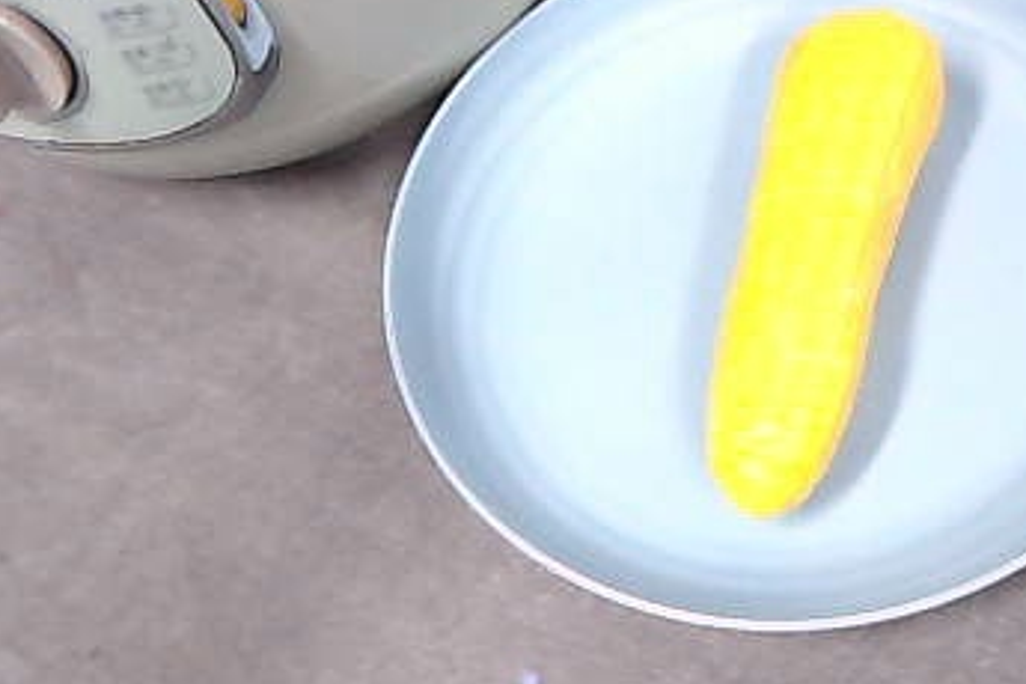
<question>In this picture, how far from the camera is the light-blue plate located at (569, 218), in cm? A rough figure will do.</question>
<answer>37cm</answer>
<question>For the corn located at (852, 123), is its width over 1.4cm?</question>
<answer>yep</answer>
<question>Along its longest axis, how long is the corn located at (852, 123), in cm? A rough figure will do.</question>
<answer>13cm</answer>
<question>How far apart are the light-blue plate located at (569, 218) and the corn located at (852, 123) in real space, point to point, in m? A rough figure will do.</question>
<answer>0.08m</answer>
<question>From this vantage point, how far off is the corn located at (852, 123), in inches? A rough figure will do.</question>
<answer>13in</answer>
